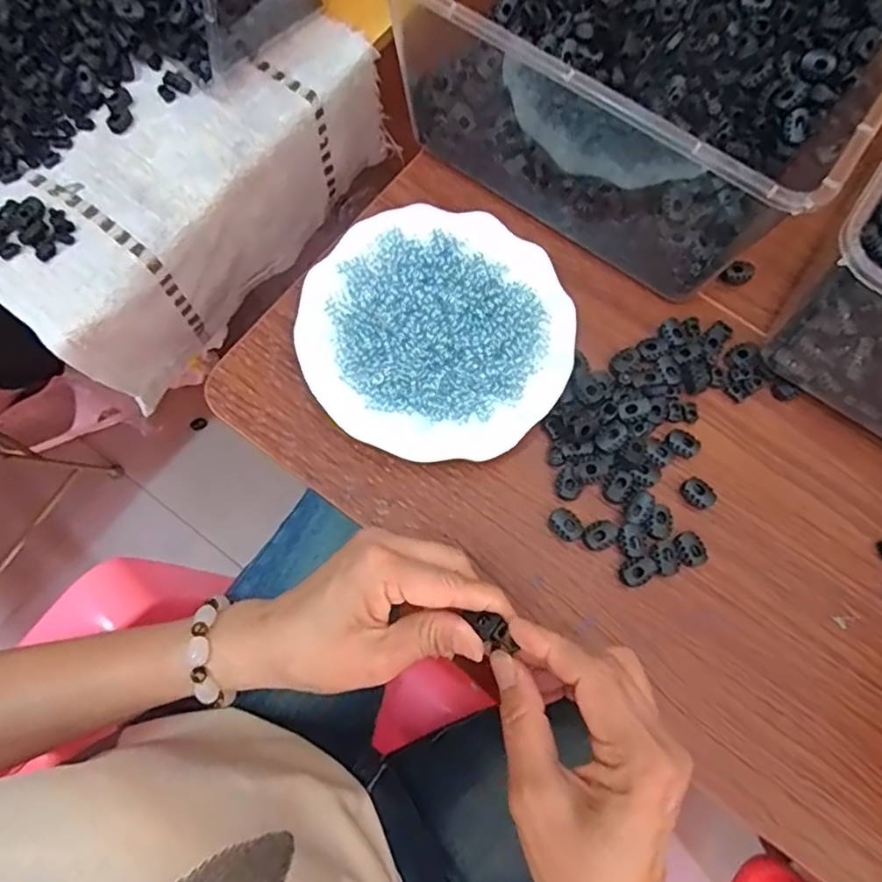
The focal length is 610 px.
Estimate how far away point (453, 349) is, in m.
0.414
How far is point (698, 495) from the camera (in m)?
0.405
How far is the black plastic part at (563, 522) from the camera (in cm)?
40.0
